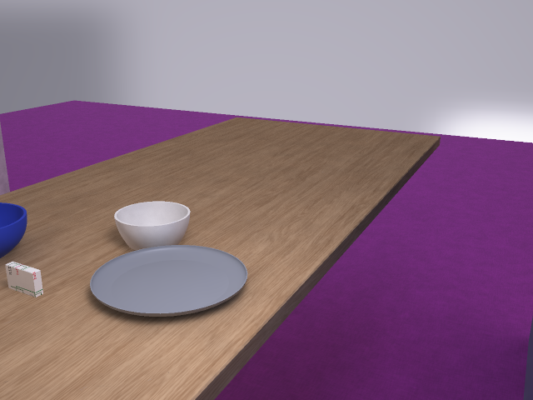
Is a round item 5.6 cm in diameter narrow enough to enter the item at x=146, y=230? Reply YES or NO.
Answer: YES
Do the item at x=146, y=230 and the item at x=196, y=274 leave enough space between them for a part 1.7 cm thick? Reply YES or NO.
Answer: NO
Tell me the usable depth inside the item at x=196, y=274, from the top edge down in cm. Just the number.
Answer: 1.4
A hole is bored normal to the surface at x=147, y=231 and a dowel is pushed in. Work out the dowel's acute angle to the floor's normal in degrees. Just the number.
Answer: 81
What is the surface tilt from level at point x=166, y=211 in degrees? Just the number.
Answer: 76
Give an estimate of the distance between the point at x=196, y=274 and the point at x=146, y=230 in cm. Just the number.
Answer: 12.0
